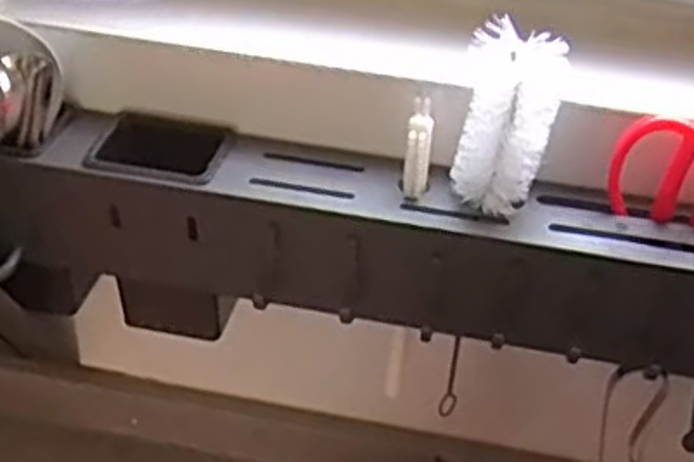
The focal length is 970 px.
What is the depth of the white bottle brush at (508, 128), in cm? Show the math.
Edges: (509, 15), (466, 204)
Real span across the line of sight ≈ 9.3 cm
Span in the image = √((509 − 466)² + (204 − 15)²) = 194 px
Depth = focal length × real span / span in the image = 970 × 9.3 / 194 = 46.5 cm
